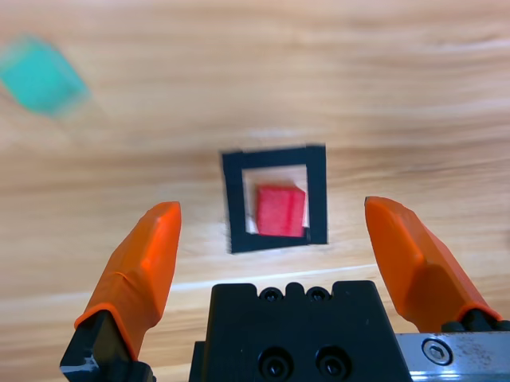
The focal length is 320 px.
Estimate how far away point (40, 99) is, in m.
0.24
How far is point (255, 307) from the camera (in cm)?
7.5
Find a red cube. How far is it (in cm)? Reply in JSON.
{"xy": [280, 203], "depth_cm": 28.5}
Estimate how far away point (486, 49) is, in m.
0.30
